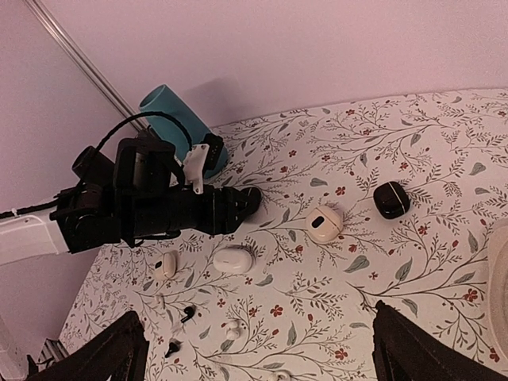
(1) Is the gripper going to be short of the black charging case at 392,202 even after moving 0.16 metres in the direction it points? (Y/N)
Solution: Y
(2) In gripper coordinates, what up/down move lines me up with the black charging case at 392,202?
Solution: 0.065 metres down
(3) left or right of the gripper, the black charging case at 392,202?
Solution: right
